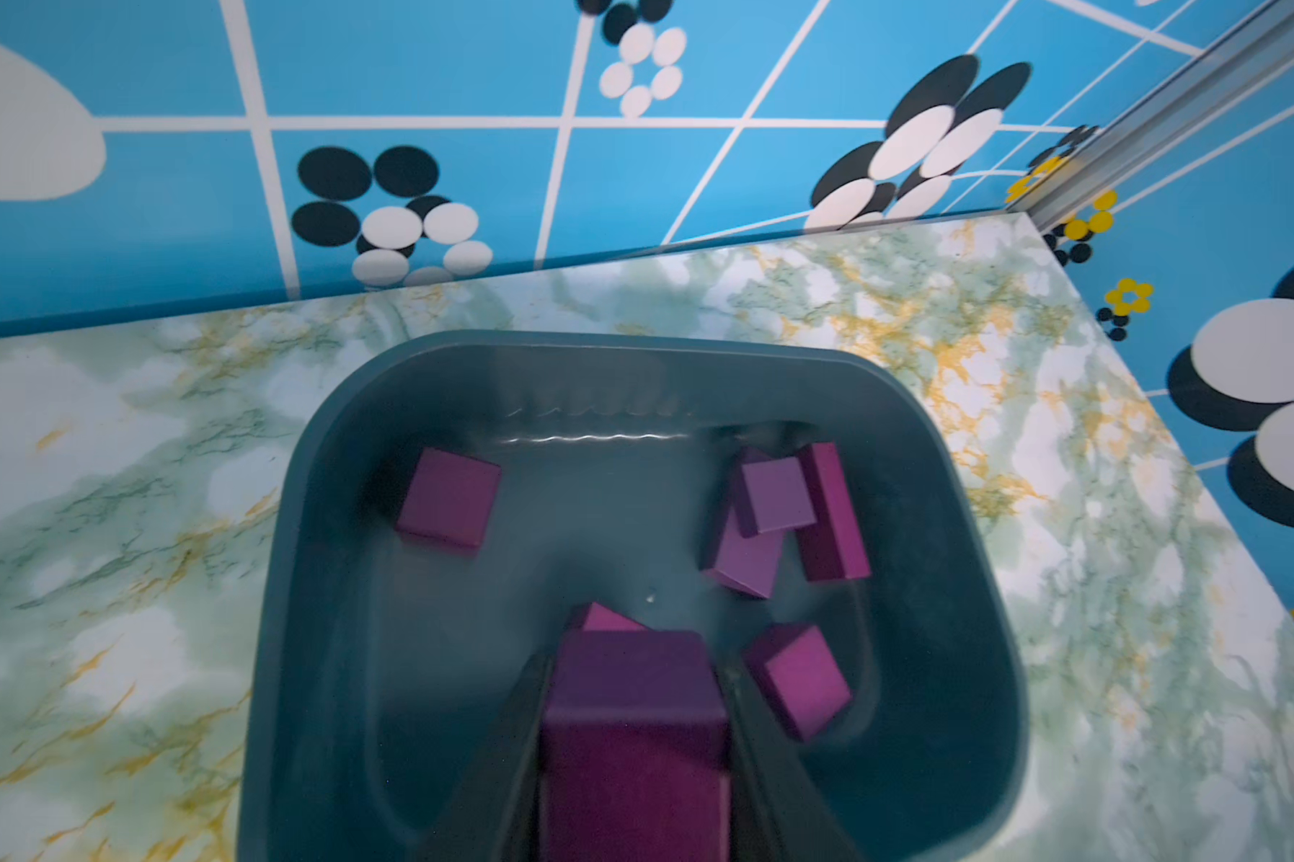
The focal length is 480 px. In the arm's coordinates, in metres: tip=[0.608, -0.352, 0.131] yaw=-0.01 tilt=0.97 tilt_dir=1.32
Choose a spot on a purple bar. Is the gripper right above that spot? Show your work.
Purple bar: pixel (632, 747)
Going straight down, the gripper lands at: (625, 676)
Offset right in the picture ~ -0.007 m
Offset up in the picture ~ -0.008 m
Picture right, in the arm's axes = (cos(yaw), sin(yaw)) = (cos(-0.01), sin(-0.01)) = (1.000, -0.010)
Picture up, in the arm's axes = (-sin(yaw), cos(yaw)) = (0.010, 1.000)
Move = offset right * picture right + offset up * picture up = -0.007 * (1.000, -0.010) + (-0.008) * (0.010, 1.000) = (-0.007, -0.008) m
New position = tip + move = (0.608, -0.352) + (-0.007, -0.008) = (0.601, -0.360) m
Length of the move = sqrt((-0.007)**2 + (-0.008)**2) = 0.011 m
Lined up (within 0.02 m)? 0.011 < 0.02, so yes
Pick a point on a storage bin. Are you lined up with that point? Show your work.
Storage bin: pixel (328, 522)
Going straight down, the gripper lands at: (625, 676)
Offset right in the picture ~ -0.071 m
Offset up in the picture ~ 0.036 m
Picture right, in the arm's axes = (cos(yaw), sin(yaw)) = (cos(-0.01), sin(-0.01)) = (1.000, -0.010)
Picture up, in the arm's axes = (-sin(yaw), cos(yaw)) = (0.010, 1.000)
Move = offset right * picture right + offset up * picture up = -0.071 * (1.000, -0.010) + 0.036 * (0.010, 1.000) = (-0.071, 0.037) m
New position = tip + move = (0.608, -0.352) + (-0.071, 0.037) = (0.537, -0.315) m
Length of the move = sqrt((-0.071)**2 + 0.037**2) = 0.080 m
Lined up (within 0.02 m)? 0.080 >= 0.02, so no
